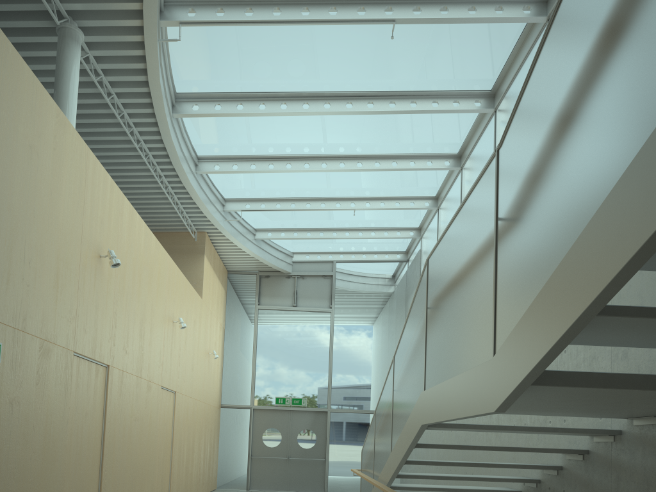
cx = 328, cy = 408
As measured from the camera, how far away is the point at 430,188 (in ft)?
34.7

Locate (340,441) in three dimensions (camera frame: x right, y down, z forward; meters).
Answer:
(0.32, 0.83, 14.06)

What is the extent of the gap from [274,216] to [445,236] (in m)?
9.02

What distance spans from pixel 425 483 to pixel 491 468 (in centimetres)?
400

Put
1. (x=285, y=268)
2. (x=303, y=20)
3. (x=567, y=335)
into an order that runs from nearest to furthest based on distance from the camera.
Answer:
(x=567, y=335) < (x=303, y=20) < (x=285, y=268)

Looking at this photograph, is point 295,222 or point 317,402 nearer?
point 295,222

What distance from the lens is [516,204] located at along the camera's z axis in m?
2.29

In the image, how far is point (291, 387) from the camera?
14098 mm

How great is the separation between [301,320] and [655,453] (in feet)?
36.8

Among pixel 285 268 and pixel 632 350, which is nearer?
pixel 632 350

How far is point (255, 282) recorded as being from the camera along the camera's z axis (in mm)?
14251

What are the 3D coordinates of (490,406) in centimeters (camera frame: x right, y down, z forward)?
(74, -1, 246)

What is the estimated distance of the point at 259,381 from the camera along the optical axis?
14089mm

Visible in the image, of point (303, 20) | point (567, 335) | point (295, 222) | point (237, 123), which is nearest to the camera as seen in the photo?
point (567, 335)

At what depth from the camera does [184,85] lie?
7186 mm

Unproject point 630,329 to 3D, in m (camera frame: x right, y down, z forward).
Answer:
(1.08, -0.28, 1.95)

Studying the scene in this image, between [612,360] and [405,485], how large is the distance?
2.61m

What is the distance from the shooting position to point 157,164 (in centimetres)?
837

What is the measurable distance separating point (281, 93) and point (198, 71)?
3.73 feet

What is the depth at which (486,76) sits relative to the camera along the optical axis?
720 centimetres

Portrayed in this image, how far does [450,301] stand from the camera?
11.0ft

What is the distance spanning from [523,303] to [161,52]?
613 cm

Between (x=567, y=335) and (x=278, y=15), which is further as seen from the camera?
(x=278, y=15)
